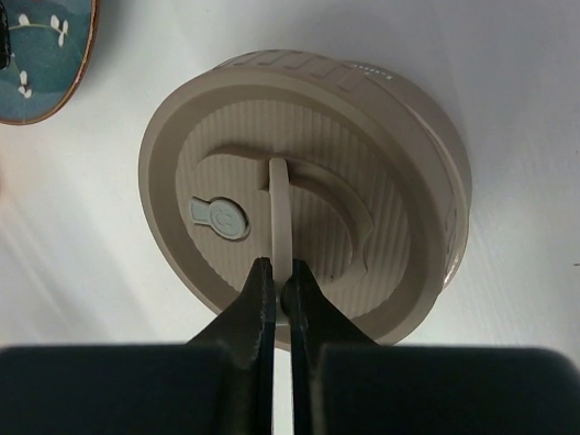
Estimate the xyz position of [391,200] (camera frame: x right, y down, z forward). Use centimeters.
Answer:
(3.0, -0.5, 12.9)

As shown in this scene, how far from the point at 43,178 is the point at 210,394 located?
1.148 ft

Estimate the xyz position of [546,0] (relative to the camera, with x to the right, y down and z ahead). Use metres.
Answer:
(0.090, -0.076, 0.148)

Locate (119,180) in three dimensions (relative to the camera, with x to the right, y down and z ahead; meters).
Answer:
(-0.116, -0.025, 0.291)

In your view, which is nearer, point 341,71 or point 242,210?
point 341,71

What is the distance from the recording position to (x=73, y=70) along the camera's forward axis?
0.734 ft

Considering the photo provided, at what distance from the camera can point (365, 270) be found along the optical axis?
0.145 meters

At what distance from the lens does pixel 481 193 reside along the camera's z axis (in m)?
0.188

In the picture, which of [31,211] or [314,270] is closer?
[314,270]

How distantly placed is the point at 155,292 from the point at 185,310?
28mm

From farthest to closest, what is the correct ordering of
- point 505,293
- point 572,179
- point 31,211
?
point 31,211 → point 505,293 → point 572,179

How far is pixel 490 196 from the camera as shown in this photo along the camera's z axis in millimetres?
187

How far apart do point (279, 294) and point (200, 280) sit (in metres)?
0.073

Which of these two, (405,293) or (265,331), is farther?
(405,293)

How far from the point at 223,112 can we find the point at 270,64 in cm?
2.4

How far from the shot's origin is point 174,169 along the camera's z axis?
161 millimetres

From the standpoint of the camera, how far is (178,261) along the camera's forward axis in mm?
176

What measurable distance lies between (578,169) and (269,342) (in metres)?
0.151

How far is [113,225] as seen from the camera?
31.6 centimetres

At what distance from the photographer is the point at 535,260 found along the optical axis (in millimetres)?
192

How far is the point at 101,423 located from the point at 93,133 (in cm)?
28.4

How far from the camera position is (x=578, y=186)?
0.558 ft

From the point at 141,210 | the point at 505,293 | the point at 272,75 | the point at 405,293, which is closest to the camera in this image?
the point at 272,75
